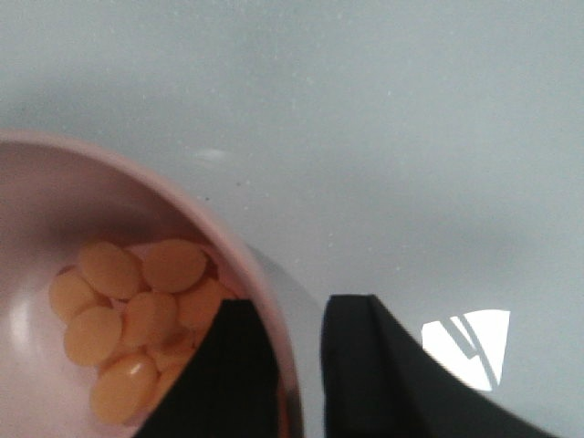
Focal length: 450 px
1. Not the pixel distance, the real one: how far is the ham seen at x=138, y=319 from the spot at pixel x=293, y=424 in centimeters? Roughly is fine.
8cm
2. From where this photo was taken, how far away is the ham seen at x=138, y=319 in centimeters? Roughly is fine.
15cm
3. I'm wondering how far the spot at pixel x=482, y=142 is from the spot at pixel x=289, y=146. Measure in centimeters. Roughly is fine.
6cm
4. Depth estimate for the spot at pixel x=289, y=146, please. Measure in centimeters. Roughly is fine.
16cm
5. Determine whether the spot at pixel x=543, y=95 or the spot at pixel x=238, y=379 is closer to the camera.
the spot at pixel x=238, y=379
6. Give me the range from the camera to the spot at pixel x=224, y=208. Measure in centimeters. Roughly is fine.
16cm
